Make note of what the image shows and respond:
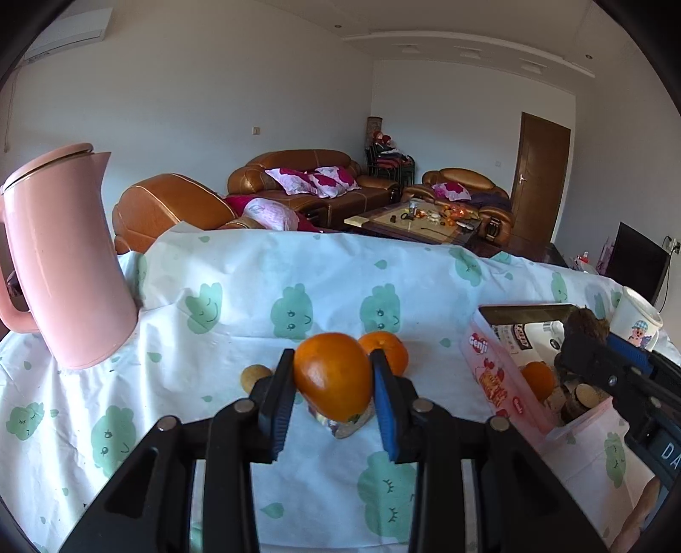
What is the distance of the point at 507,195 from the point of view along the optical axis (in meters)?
3.08

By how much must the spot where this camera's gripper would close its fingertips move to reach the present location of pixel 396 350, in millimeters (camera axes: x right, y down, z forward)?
(49, 12, 65)

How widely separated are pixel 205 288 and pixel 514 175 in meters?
4.52

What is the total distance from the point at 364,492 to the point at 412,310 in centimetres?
19.1

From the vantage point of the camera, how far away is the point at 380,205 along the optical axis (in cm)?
305.3

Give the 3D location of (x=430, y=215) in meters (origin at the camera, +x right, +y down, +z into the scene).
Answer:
(0.775, -0.597, 1.911)

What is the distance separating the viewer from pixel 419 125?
352.9cm

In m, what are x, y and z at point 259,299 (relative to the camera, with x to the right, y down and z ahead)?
(-0.077, 0.009, 0.267)

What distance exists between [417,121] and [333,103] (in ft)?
4.88

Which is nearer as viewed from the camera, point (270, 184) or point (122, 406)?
point (122, 406)

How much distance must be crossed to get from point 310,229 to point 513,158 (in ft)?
12.31

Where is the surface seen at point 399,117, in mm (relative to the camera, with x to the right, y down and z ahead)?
(1135, -2970, 3626)

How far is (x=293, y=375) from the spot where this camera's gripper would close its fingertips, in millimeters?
32

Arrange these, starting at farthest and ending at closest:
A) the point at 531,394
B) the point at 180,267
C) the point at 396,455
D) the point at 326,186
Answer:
the point at 326,186 → the point at 180,267 → the point at 531,394 → the point at 396,455

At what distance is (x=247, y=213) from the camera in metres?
1.25

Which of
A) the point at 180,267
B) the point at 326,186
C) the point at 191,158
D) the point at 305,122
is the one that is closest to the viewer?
the point at 180,267

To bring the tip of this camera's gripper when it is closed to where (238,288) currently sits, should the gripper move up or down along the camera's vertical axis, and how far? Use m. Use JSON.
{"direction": "up", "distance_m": 0.037}

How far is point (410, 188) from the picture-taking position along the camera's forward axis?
329.2cm

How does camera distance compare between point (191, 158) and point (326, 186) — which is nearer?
point (191, 158)

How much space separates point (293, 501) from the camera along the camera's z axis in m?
0.12

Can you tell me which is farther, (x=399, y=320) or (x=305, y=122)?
(x=305, y=122)

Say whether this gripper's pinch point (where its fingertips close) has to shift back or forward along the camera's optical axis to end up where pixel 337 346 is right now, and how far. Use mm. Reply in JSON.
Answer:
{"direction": "back", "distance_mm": 28}

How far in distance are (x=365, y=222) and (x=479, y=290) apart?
4.808 feet

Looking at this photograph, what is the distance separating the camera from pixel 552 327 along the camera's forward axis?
0.847 feet

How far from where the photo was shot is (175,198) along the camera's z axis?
3.059 feet

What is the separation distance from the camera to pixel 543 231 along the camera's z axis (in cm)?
317.3

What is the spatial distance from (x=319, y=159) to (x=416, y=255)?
10.012 feet
